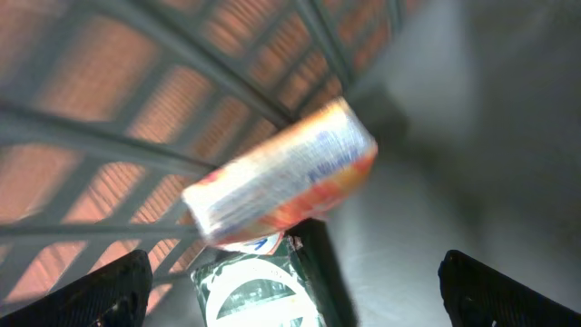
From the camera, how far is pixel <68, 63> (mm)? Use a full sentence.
From where the picture was taken, pixel <68, 63> is about 65mm away.
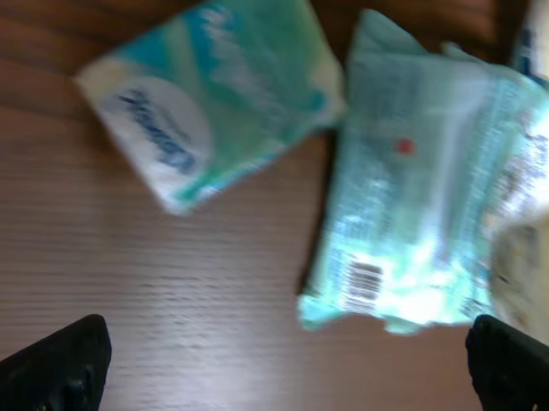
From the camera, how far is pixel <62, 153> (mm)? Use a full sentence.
From where the picture was taken, pixel <62, 153> is about 137mm away.
